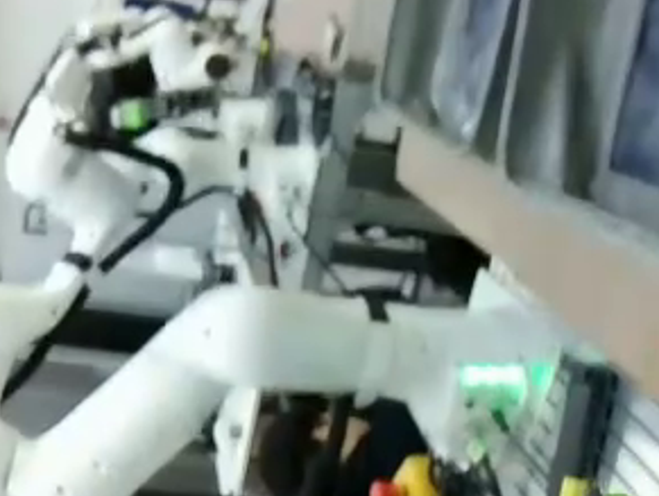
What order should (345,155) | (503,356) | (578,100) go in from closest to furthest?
(578,100) < (503,356) < (345,155)

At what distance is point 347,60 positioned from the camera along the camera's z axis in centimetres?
175.8

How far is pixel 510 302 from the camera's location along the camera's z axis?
1007 millimetres

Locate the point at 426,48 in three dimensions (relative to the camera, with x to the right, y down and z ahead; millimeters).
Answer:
(110, -226, 926)

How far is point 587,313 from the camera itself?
620 millimetres

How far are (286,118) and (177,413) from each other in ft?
4.727

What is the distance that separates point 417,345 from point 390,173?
121.2 centimetres

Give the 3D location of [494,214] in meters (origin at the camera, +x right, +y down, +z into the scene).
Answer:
(0.159, -0.034, 0.792)

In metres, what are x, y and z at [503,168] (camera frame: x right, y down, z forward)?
(0.128, -0.059, 0.604)

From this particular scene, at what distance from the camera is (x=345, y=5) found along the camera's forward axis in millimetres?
1771

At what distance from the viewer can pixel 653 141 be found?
0.553 meters

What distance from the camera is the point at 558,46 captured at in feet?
1.962

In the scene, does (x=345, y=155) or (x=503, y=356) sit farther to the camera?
(x=345, y=155)

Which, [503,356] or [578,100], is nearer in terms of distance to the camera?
[578,100]

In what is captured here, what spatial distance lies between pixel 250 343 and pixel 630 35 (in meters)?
0.452

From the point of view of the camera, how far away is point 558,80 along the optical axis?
60.1 centimetres

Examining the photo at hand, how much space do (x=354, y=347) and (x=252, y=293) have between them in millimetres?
133

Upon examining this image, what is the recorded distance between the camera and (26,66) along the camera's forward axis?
5364 mm

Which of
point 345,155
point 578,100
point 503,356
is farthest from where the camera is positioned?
point 345,155

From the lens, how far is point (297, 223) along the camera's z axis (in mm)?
1831

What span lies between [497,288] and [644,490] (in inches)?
15.05

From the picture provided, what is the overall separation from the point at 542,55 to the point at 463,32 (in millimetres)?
315
